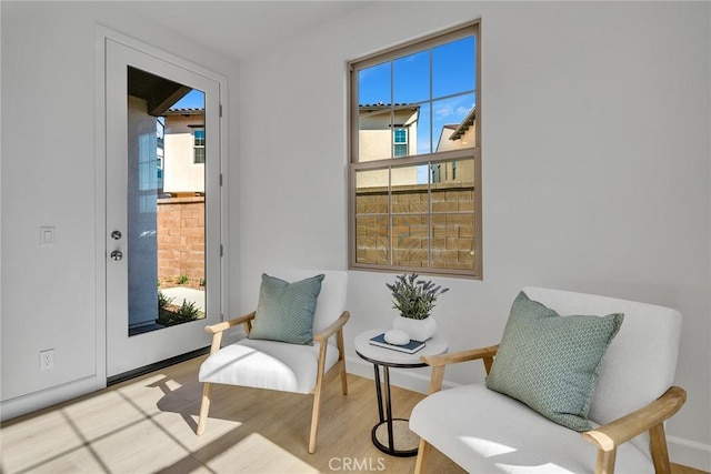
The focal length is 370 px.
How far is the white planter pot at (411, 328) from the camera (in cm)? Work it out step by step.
Opposite edges: (392, 328), (436, 328)
True size ≈ 22.6 cm
Size in pixels = 436 − 392 = 44 px
Distance from the camera = focal length × true size / size in pixels = 370 × 22.6 / 44 = 190.0 cm
